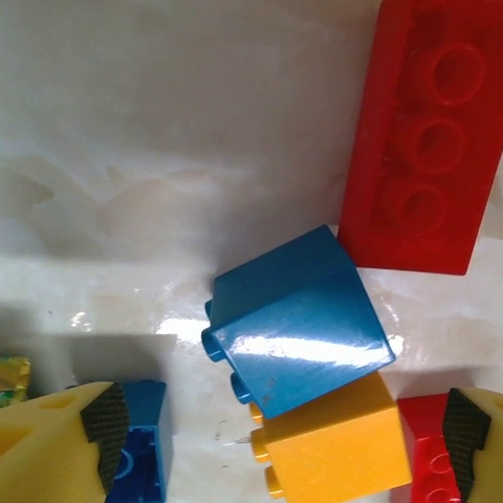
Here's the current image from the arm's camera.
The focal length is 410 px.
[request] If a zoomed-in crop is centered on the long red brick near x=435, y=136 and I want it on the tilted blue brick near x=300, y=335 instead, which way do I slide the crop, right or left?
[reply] left
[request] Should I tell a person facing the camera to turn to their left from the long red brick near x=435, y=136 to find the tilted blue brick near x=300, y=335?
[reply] no
